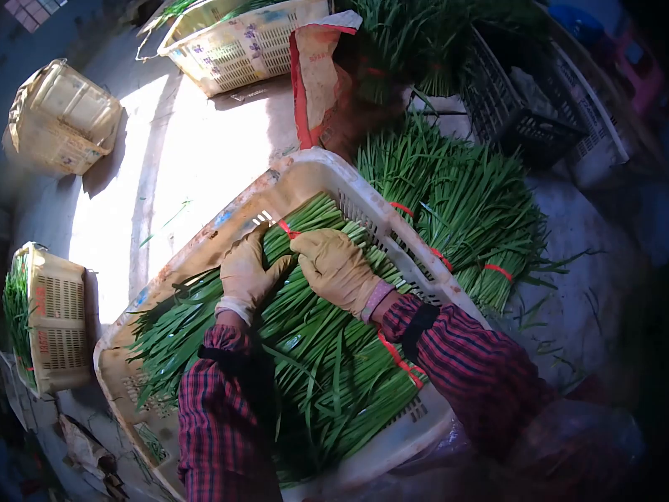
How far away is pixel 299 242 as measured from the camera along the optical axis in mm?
380

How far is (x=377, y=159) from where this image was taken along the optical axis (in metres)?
0.670

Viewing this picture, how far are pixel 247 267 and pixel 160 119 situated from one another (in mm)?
1125

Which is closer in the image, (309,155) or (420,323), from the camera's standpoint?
(420,323)

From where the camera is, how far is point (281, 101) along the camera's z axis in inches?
34.28

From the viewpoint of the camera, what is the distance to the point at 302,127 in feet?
1.914

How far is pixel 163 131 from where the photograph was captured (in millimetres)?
900

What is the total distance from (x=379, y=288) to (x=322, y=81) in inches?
19.76

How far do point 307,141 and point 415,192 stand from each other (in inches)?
11.91

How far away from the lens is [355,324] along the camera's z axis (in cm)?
42.4

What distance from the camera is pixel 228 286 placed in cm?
38.0

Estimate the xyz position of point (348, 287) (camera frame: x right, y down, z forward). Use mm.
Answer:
(20, 50, 349)

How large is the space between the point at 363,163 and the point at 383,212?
0.384 meters

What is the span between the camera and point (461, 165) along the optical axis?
58.9 cm

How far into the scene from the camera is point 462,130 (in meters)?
0.762

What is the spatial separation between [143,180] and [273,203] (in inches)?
34.74

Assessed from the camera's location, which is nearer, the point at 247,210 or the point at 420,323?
the point at 420,323

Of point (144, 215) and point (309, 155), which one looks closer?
point (309, 155)

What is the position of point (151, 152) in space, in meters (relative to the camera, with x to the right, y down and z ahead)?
(-0.816, -0.449, 0.885)

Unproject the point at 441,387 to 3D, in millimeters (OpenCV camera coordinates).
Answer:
(129, 158, 252)

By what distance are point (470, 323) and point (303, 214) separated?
314mm

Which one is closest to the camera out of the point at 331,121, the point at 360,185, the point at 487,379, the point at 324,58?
the point at 487,379

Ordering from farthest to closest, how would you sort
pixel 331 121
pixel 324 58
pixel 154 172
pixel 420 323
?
pixel 154 172, pixel 331 121, pixel 324 58, pixel 420 323
